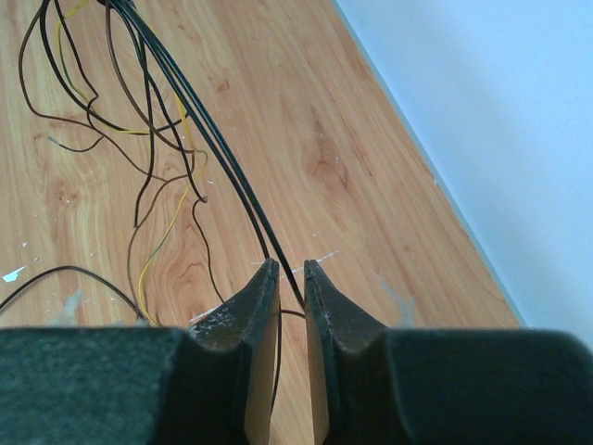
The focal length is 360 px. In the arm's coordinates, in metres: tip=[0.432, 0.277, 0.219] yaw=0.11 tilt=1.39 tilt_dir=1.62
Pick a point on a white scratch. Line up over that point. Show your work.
White scratch: at (13, 273)
Spot straight below the gripper: (219, 349)
Offset right in the picture ≈ -0.176 m
Offset up in the picture ≈ 0.051 m
Picture right, in the arm's axes = (cos(yaw), sin(yaw)) = (cos(0.11), sin(0.11)) = (0.994, 0.110)
Picture up, in the arm's axes = (-sin(yaw), cos(yaw)) = (-0.110, 0.994)
Move = offset right × picture right + offset up × picture up = -0.176 × (0.994, 0.110) + 0.051 × (-0.110, 0.994) = (-0.181, 0.031) m
Target = tip + move = (0.432, 0.277) + (-0.181, 0.031) = (0.251, 0.308) m
Length of the move = √((-0.181)² + 0.031²) = 0.184 m
Lined up before moving (within 0.02 m)? 0.184 ≥ 0.02, so no
